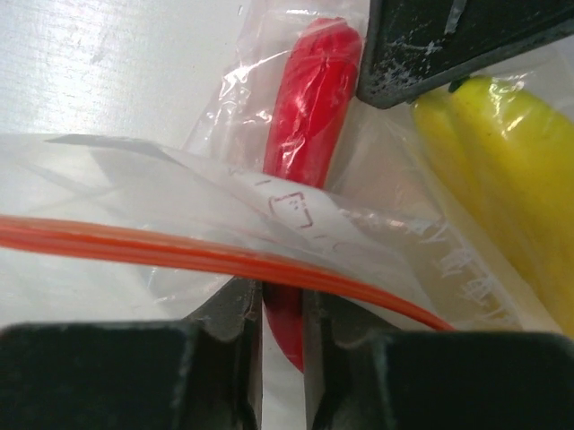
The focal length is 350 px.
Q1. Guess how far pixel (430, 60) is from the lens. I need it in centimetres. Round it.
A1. Approx. 10 cm.

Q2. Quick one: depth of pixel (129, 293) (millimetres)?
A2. Approx. 146 mm.

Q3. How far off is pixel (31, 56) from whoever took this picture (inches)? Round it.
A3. Approx. 5 in.

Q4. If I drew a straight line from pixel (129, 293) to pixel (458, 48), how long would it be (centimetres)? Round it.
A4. Approx. 15 cm.

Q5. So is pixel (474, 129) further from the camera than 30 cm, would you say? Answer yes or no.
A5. No.

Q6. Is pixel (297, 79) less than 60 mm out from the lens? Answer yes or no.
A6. No.

